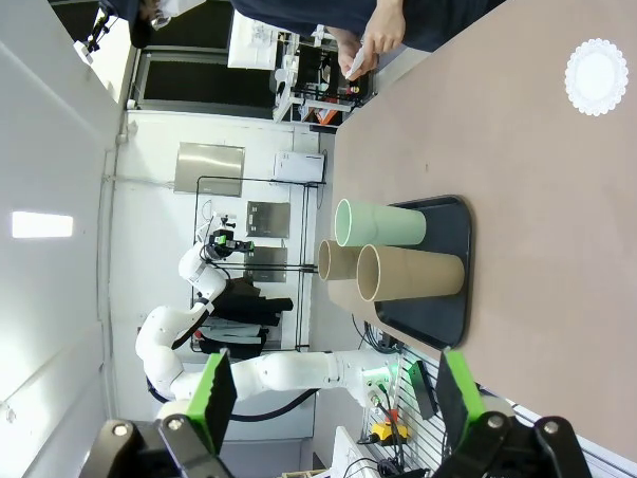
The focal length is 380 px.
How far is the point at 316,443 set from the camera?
4.287m

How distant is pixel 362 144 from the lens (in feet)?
3.401

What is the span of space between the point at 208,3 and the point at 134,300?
13.480ft

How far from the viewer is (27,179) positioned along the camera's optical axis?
88.46 inches

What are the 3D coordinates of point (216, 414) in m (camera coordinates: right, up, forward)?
(-0.034, -0.058, 0.113)

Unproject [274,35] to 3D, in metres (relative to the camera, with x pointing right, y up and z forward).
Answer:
(-0.387, 1.807, 3.010)

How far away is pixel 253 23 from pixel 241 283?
2.810 m

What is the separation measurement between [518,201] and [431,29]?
0.481 meters

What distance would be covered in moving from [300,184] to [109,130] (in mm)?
2447

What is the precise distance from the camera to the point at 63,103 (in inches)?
103.22

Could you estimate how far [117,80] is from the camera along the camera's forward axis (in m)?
3.798

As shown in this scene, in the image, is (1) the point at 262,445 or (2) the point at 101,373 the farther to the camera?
(1) the point at 262,445

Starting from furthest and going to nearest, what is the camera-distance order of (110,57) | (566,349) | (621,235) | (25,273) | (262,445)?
(262,445), (110,57), (25,273), (566,349), (621,235)

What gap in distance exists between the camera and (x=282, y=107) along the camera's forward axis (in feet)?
11.409

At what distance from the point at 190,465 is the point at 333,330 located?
3963 mm

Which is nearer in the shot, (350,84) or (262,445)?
(350,84)

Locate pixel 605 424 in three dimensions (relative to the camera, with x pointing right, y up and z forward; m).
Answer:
(0.314, -0.197, 0.288)

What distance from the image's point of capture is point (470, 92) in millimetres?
573

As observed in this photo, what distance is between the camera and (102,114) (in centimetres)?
356.9

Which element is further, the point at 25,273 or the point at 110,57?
the point at 110,57

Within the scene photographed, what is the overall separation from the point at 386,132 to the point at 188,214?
12.862 feet

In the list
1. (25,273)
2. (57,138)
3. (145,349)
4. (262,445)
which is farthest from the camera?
(262,445)

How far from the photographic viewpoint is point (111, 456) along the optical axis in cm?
7.5
